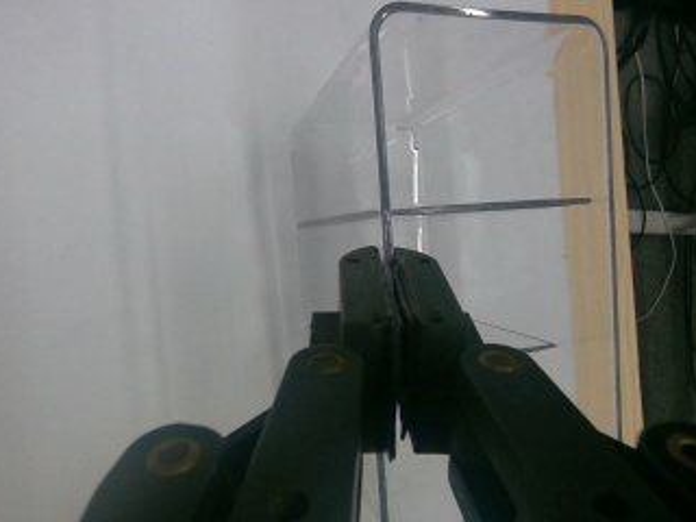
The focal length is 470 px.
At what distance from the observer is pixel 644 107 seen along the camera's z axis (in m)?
1.404

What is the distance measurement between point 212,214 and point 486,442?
0.165 meters

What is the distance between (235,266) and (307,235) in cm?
3.5

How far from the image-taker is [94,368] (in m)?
0.177

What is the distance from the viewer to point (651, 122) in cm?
141.5

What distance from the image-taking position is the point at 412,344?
3.17 inches

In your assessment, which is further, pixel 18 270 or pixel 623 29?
pixel 623 29

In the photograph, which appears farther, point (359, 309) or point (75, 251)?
point (75, 251)

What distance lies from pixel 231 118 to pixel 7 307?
0.113 meters

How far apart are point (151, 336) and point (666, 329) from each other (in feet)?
5.404

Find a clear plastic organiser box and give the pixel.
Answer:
[492,164]

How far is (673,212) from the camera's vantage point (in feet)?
4.775

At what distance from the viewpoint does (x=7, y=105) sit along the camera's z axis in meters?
0.169

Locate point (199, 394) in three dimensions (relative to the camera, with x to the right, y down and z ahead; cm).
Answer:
(-6.2, 5.6, 19.6)

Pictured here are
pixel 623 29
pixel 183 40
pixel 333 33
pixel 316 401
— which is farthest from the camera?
pixel 623 29

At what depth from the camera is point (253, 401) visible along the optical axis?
20.7 centimetres

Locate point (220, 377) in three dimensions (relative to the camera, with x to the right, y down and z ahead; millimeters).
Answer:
(-54, 49, 200)

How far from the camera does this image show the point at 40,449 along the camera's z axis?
0.553 ft
